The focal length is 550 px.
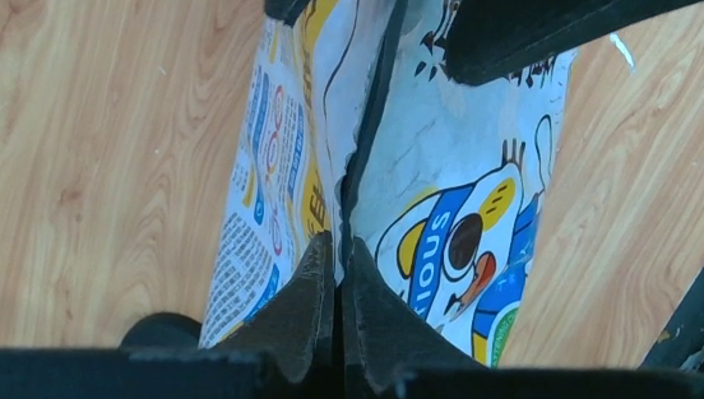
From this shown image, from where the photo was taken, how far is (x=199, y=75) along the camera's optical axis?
414 millimetres

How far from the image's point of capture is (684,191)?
35.9 centimetres

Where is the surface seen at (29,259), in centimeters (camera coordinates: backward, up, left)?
(-49.6, -5.5, 29.3)

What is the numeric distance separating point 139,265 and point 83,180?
0.284ft

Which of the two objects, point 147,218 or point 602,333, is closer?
point 602,333

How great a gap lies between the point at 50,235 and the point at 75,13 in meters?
0.195

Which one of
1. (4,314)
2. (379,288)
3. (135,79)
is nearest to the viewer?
(379,288)

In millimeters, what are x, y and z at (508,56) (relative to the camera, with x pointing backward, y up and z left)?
(-96, 25, -27)

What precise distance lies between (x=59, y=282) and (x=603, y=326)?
0.455 metres

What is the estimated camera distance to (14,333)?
1.717 ft

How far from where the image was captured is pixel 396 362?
2.78 inches

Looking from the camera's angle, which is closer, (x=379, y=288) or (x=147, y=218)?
(x=379, y=288)

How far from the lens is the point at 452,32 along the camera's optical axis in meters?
0.111

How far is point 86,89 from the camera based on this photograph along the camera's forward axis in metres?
0.439

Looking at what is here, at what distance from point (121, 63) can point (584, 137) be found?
34.7cm

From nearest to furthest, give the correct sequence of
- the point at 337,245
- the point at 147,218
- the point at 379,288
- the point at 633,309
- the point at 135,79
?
the point at 379,288 < the point at 337,245 < the point at 633,309 < the point at 135,79 < the point at 147,218

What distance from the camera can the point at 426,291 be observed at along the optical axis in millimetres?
193

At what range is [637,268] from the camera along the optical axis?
1.240ft

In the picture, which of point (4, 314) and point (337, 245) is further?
point (4, 314)

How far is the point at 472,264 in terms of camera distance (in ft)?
0.696

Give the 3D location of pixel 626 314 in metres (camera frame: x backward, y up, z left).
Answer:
(-0.388, -0.080, -0.191)

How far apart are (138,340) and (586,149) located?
0.387m

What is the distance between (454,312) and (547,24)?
0.149m
